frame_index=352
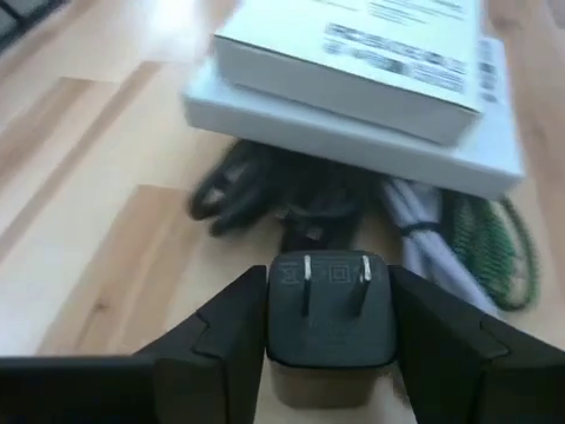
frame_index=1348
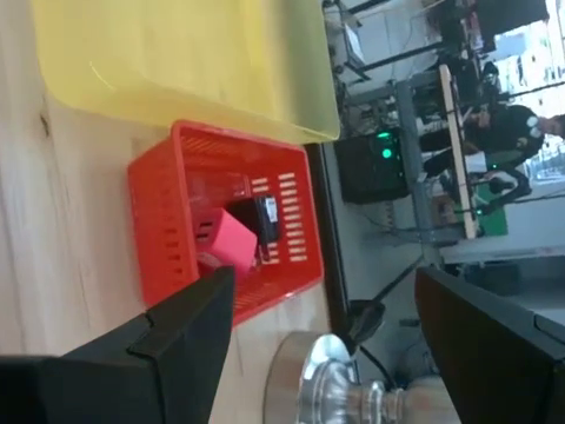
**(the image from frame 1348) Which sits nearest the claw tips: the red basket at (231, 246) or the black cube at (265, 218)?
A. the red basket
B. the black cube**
A

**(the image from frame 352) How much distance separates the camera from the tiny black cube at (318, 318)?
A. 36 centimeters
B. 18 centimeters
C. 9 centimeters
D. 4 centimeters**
C

